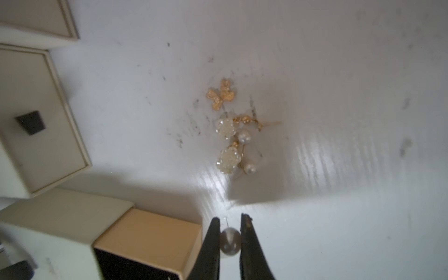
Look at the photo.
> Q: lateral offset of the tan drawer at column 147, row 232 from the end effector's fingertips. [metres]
Maybe 0.052 m left.
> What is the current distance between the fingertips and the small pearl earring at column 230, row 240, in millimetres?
About 10 mm from the small pearl earring at column 230, row 240.
